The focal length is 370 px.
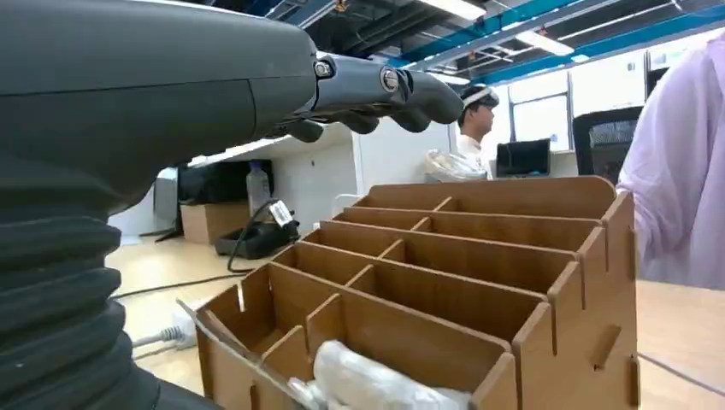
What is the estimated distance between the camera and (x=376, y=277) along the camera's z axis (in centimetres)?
20.5

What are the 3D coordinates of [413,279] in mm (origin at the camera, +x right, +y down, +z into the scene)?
(26, 36, 185)

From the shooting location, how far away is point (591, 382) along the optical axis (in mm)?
154

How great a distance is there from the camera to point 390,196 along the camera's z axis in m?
0.299

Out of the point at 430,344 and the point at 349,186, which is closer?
the point at 430,344

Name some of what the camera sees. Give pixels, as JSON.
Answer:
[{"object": "wrapped card", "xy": [377, 389]}, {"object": "box", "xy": [479, 283]}]

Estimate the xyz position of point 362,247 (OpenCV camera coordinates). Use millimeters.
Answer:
(0, 27, 253)

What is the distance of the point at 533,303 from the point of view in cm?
13.8

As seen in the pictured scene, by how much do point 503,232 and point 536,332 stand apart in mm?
82

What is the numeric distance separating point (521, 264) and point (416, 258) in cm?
6.3

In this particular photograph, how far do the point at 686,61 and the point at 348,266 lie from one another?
0.637m

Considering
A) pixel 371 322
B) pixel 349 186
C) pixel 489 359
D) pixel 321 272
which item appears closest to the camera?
pixel 489 359

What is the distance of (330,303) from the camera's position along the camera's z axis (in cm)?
19.0

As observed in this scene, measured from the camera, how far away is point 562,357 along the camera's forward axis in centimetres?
13.7

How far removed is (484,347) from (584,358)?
0.178 feet

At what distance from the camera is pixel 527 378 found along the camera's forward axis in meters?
0.121

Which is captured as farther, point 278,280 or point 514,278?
point 278,280

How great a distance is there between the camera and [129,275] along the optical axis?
2.321ft
